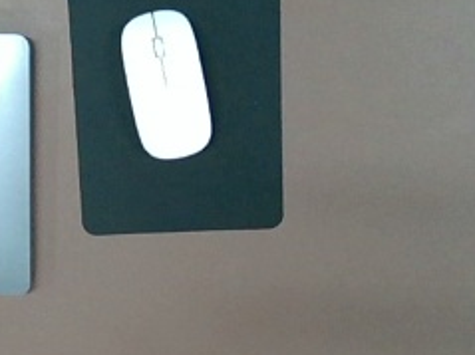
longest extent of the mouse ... 11.4 centimetres
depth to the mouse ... 58.5 centimetres
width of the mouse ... 5.8 centimetres
